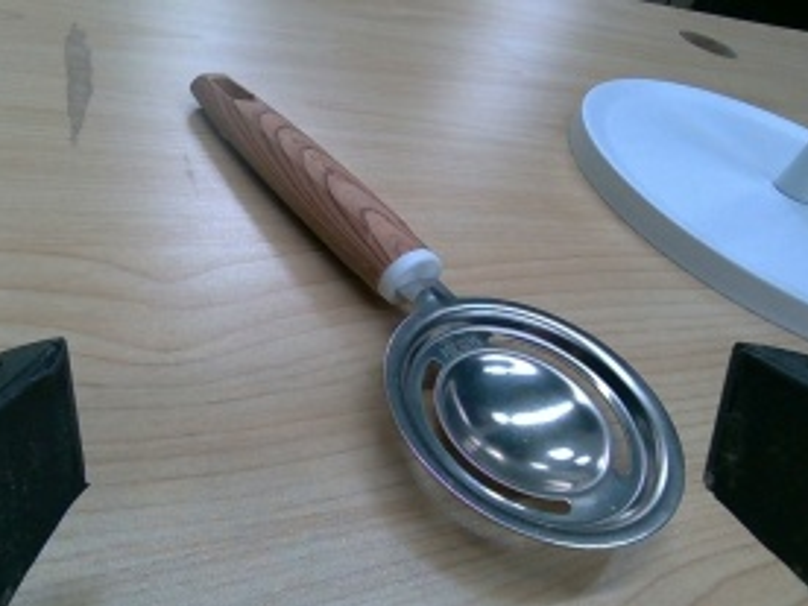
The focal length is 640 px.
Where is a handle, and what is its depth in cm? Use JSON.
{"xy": [352, 221], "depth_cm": 17.7}
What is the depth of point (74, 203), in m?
0.181
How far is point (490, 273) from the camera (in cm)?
20.7
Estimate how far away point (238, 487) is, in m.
0.132
